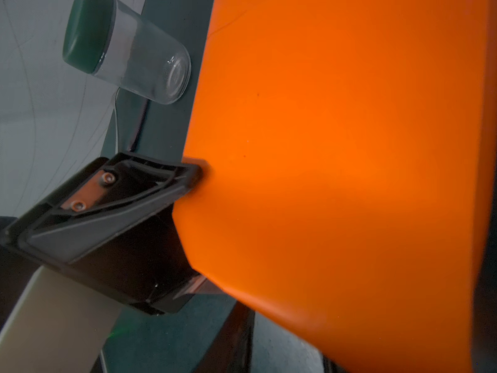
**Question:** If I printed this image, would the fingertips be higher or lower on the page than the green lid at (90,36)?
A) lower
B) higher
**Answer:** A

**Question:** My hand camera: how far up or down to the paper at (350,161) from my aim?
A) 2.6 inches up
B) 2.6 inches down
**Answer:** A

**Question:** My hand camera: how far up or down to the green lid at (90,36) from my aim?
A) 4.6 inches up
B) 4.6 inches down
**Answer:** A

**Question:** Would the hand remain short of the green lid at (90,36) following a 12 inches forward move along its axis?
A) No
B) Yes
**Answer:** A

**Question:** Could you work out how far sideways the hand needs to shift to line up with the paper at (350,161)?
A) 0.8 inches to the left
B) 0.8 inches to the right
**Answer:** B

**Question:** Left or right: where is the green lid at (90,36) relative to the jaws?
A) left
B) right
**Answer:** A

